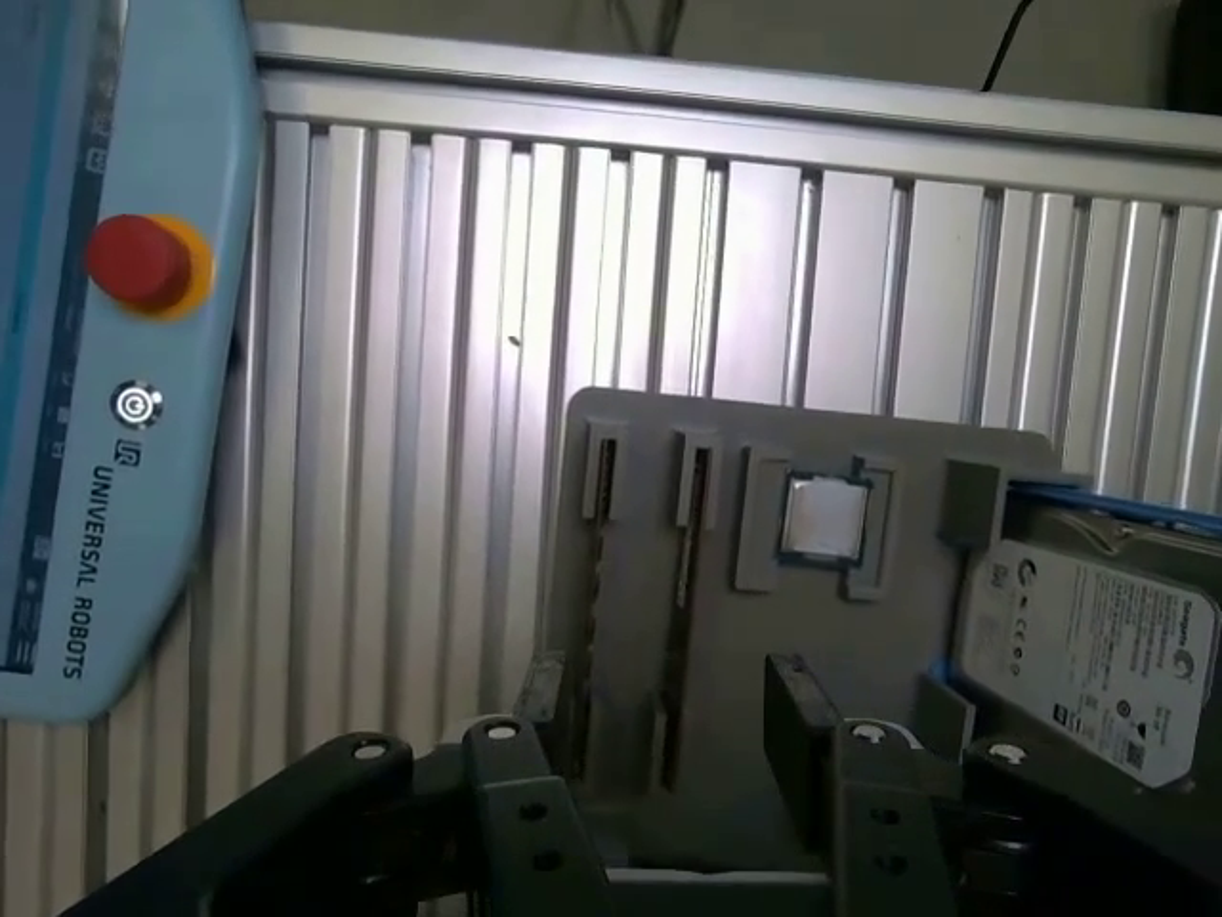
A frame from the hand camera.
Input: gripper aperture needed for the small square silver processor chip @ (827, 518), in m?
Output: 0.033 meters.
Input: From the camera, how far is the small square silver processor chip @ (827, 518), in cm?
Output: 30.2 centimeters.
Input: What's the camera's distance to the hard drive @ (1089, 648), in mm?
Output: 242 millimeters.
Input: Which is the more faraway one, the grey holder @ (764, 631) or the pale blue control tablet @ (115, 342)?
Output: The grey holder.
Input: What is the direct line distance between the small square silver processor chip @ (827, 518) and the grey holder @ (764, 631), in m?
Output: 0.055 meters.
